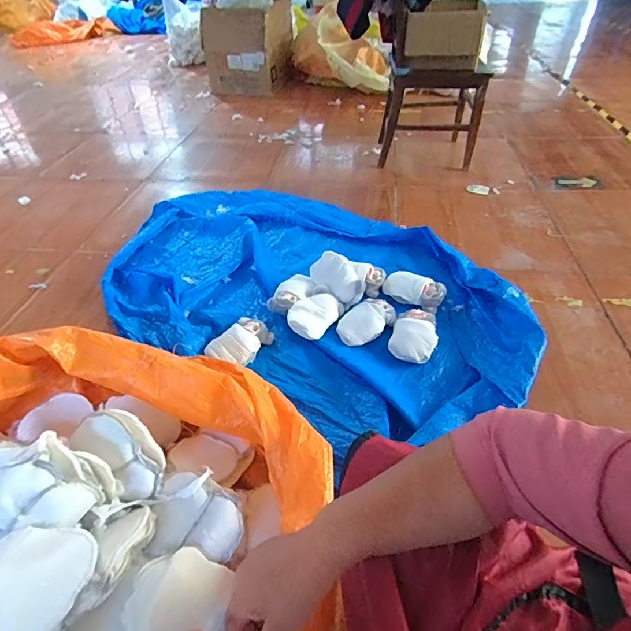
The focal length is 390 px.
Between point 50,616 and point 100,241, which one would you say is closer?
point 50,616

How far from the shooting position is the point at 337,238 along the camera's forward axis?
1.38 m

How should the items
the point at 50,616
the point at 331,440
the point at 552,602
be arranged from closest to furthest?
1. the point at 552,602
2. the point at 50,616
3. the point at 331,440

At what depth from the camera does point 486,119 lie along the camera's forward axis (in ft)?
7.29

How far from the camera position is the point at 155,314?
1.19m

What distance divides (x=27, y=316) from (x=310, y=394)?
0.99 m

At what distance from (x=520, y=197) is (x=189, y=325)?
1410 millimetres

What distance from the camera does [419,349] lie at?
1018mm

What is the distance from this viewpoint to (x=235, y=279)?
1.28 meters

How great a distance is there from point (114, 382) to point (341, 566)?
0.57 metres

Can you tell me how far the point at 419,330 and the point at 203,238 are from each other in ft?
2.92

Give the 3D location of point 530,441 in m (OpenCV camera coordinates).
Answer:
(0.190, 0.112, 0.347)

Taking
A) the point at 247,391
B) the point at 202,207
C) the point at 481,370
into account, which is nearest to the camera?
the point at 247,391

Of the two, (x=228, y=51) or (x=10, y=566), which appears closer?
(x=10, y=566)

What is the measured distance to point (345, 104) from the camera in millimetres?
2474

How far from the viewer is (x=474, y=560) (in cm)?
37.5

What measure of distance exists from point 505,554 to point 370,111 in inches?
108.59

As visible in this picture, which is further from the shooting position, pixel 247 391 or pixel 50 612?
pixel 247 391

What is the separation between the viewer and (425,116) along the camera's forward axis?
2184 millimetres

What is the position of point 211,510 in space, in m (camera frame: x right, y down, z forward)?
(-0.176, 0.329, 0.664)

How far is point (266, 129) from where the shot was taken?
7.276 feet

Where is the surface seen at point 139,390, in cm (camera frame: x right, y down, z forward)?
(-33.3, 14.3, 74.3)

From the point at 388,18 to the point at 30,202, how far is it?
1.71 meters
